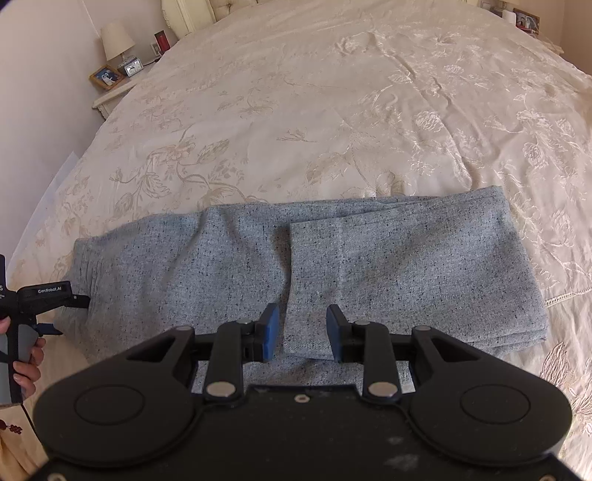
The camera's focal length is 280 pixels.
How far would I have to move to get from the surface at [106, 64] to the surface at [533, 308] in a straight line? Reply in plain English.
My estimate is 219.7 centimetres.

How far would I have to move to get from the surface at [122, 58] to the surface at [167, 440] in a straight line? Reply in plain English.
My estimate is 205.7 centimetres.

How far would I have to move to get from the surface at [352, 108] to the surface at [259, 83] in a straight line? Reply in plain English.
My estimate is 25.2 centimetres.

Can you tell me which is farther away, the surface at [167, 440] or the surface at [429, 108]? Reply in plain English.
Farther: the surface at [429, 108]

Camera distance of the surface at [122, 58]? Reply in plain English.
The surface at [122, 58] sits about 117.7 centimetres away.

